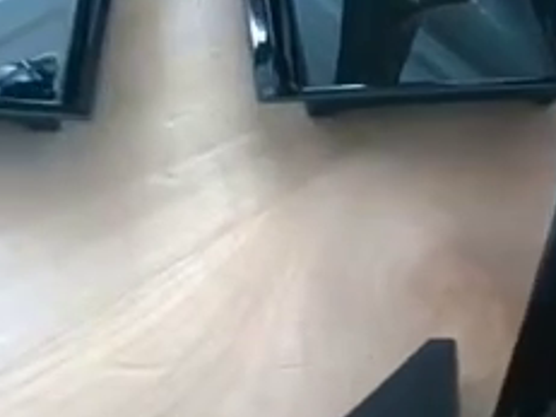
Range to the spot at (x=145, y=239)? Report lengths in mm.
Somewhere near 144 mm.
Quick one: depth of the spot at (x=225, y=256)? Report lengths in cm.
The spot at (x=225, y=256) sits about 14.3 cm away.
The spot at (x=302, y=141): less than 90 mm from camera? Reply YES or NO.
NO.
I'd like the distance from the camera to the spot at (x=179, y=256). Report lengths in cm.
It's roughly 14.3 cm from the lens.
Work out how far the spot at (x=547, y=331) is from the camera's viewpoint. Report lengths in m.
About 0.103 m.
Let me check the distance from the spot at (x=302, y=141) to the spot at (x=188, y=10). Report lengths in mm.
Looks like 39 mm.
